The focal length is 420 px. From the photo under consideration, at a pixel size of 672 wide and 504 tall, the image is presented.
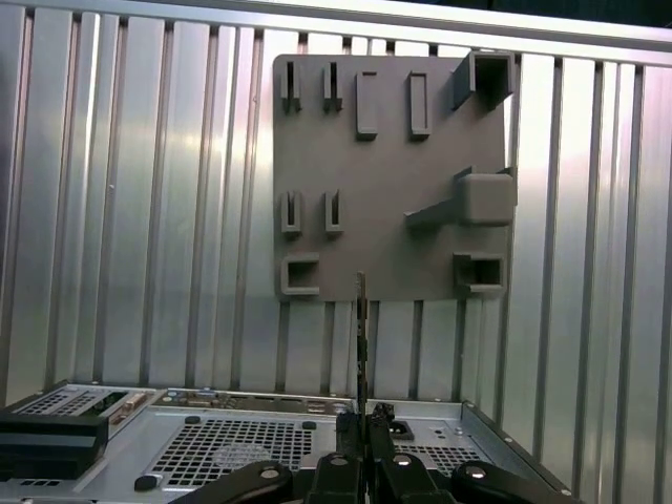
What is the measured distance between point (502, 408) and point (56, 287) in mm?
408

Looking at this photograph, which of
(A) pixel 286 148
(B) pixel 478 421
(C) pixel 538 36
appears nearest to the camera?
(B) pixel 478 421

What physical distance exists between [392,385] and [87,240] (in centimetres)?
29.5

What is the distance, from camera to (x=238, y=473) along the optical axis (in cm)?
10.3

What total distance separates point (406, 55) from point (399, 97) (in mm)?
44

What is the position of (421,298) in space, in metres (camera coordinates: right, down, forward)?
(0.077, 0.036, 0.368)

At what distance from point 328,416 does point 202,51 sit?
325mm

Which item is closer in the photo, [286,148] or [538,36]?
[286,148]

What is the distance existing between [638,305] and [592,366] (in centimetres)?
7.2

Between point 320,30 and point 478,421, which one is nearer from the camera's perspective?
point 478,421

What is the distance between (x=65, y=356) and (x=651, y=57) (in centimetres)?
59.8

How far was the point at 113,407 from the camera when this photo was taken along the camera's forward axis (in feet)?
0.978

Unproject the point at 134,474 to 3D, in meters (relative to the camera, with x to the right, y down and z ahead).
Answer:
(-0.105, 0.114, 0.216)

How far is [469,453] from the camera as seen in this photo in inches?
11.76

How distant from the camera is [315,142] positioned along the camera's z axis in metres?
0.362

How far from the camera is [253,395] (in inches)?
13.68

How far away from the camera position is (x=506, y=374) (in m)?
0.375

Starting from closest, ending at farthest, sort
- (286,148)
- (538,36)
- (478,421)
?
1. (478,421)
2. (286,148)
3. (538,36)

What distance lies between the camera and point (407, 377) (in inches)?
14.58

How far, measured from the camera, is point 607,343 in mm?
380

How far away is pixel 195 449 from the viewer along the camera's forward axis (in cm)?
25.0

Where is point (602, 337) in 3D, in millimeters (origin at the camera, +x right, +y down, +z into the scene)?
(247, 74, 380)
